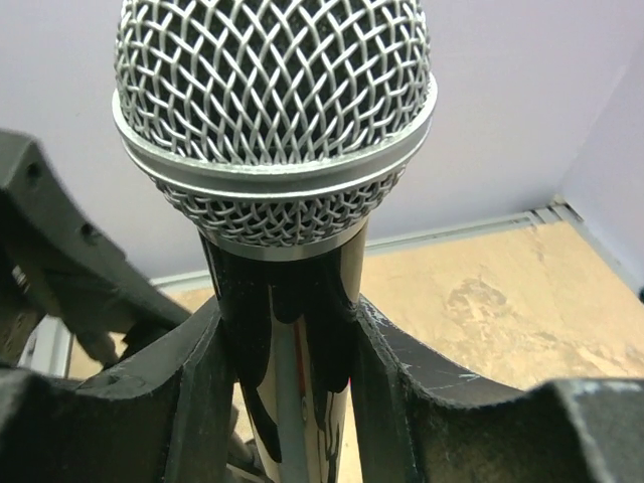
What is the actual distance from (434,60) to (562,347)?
0.363m

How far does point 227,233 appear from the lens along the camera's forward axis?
75 mm

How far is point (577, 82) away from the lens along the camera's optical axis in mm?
576

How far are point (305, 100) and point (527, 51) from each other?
0.564 m

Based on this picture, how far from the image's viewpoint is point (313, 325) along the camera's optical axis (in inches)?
3.90

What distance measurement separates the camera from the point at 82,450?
1.59 inches

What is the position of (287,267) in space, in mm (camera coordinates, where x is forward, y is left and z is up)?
(85, 7, -5)

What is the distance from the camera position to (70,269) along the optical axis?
0.481ft

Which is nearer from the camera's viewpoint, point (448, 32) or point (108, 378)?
point (108, 378)

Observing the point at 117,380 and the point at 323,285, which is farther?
the point at 323,285

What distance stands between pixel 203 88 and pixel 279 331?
0.187 ft

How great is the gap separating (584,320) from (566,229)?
0.160m

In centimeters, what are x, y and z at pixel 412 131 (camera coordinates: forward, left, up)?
(7.0, -1.4, 1.7)

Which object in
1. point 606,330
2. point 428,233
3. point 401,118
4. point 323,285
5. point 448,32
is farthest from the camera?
point 428,233

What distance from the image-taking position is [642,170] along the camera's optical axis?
1.906ft

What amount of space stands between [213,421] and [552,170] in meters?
0.716

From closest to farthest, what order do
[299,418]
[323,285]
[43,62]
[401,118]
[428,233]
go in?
[401,118] → [323,285] → [299,418] → [43,62] → [428,233]

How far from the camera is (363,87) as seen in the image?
0.063 metres

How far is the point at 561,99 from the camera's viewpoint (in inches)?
23.23

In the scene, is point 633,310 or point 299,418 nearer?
point 299,418

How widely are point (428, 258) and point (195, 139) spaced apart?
575mm

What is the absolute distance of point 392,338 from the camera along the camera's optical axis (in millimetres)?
99

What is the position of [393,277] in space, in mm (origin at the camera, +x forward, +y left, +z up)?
(590, -95, -48)
